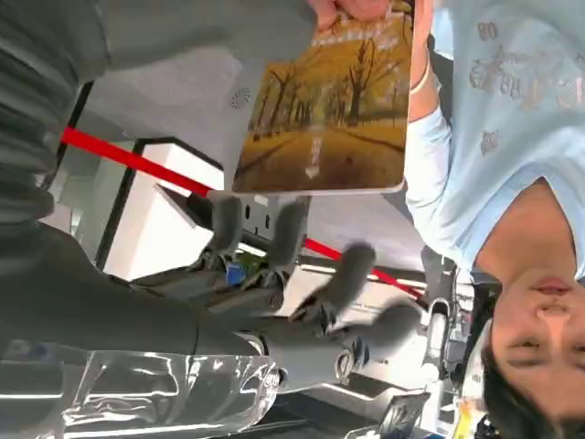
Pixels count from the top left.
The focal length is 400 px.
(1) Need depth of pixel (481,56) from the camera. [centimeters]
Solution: 61.4 cm
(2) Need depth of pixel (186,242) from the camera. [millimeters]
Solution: 3395 mm
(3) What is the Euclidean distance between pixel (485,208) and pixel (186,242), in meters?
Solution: 3.030 m
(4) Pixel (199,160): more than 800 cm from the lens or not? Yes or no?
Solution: No
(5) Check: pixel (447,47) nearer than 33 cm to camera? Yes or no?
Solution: No
